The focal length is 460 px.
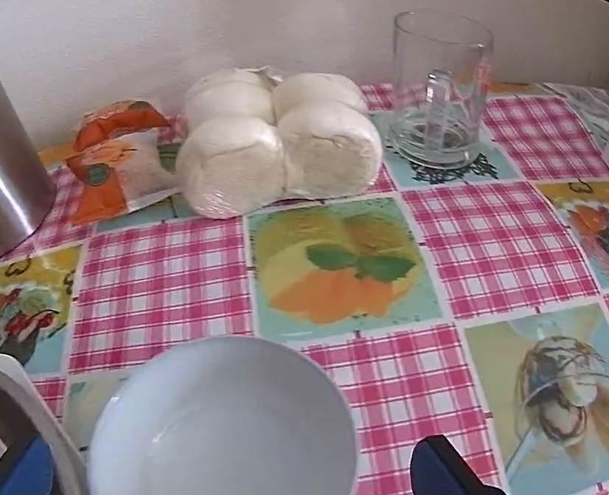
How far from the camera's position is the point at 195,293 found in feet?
0.95

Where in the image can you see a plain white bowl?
[223,462]

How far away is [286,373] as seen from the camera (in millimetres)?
199

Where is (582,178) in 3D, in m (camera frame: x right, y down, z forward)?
(0.262, -0.072, 0.364)

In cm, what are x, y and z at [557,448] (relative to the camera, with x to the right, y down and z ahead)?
(14.7, 10.4, 20.8)

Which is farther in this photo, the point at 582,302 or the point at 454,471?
the point at 582,302

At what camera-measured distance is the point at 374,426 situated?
0.741ft

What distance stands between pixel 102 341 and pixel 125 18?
0.34m

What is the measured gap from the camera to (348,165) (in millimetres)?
318

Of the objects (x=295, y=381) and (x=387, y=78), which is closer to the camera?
(x=295, y=381)

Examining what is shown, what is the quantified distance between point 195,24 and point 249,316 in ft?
1.09

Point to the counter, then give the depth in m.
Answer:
[511, 241], 0.308 m

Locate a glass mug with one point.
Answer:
[441, 90]

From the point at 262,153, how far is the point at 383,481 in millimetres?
214

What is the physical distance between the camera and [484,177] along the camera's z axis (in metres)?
0.37

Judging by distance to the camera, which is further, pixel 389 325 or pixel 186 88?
pixel 186 88

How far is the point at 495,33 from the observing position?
48.9 centimetres

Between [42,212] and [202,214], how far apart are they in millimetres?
162

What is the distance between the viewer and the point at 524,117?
427 mm

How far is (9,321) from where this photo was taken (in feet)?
0.92
